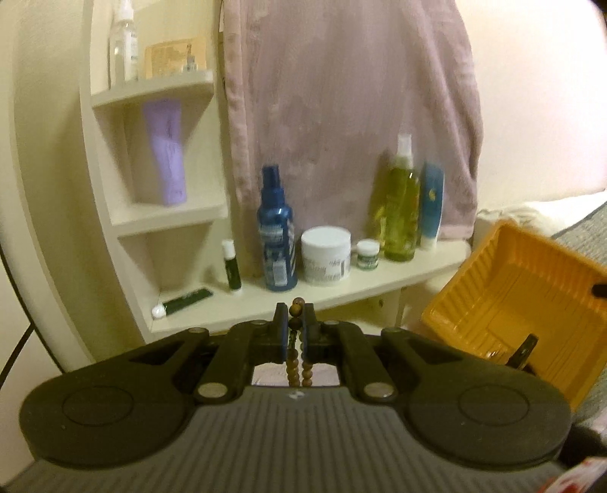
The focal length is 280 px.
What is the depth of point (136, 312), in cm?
25.9
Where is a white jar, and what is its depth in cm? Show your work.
Location: (326, 262)
Opposite edges: (302, 256), (350, 254)
Size in the image = √((350 - 302)² + (256 - 254)²) = 48 px
Actual size ≈ 5.8 cm
Depth = focal length · actual size / size in the image = 280 · 5.8 / 48 = 33.8 cm
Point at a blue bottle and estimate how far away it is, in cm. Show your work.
Location: (277, 243)
Opposite edges: (271, 166), (280, 292)
Size in the image = √((280 - 271)² + (292 - 166)²) = 126 px
Actual size ≈ 14.6 cm
Depth = focal length · actual size / size in the image = 280 · 14.6 / 126 = 32.4 cm
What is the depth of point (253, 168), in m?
0.316
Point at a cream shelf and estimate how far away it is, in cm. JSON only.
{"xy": [342, 296], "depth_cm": 32.5}
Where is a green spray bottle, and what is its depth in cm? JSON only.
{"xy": [400, 212], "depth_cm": 35.5}
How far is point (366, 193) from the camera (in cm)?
37.1
